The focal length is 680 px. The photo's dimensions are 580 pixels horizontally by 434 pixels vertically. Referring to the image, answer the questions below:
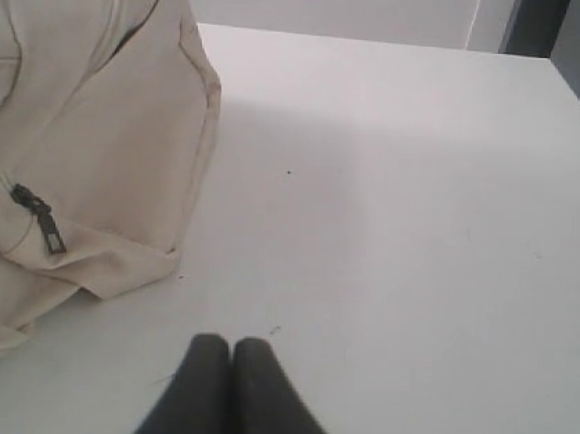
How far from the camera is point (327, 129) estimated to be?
54.1 centimetres

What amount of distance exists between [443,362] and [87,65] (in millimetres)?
222

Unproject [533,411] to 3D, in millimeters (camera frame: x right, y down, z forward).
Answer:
(113, 90, 333)

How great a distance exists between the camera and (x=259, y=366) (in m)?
0.103

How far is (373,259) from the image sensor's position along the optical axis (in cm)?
41.3

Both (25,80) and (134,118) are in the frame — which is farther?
(134,118)

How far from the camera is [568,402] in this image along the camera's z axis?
33.9 centimetres

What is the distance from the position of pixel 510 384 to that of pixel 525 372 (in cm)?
1.3

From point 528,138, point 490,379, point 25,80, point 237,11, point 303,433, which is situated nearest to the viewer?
point 303,433

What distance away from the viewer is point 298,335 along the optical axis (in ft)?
1.167

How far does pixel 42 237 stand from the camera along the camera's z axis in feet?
0.992

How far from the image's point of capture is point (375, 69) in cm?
64.5

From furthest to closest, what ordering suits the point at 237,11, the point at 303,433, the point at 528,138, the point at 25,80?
the point at 237,11 > the point at 528,138 > the point at 25,80 > the point at 303,433

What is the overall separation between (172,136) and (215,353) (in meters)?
0.331

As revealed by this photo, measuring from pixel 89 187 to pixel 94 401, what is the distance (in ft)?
0.350

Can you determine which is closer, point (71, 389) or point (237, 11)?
point (71, 389)

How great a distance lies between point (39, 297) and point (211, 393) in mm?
263

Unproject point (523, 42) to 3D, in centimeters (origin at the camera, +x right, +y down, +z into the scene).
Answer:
(32.2, -24.3, 98.1)

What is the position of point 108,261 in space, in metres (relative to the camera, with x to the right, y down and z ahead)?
(-0.093, 0.023, 0.345)

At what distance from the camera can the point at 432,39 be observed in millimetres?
1087

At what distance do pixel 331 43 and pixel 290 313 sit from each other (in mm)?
391

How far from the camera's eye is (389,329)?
36.6 centimetres

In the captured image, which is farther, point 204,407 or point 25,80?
point 25,80
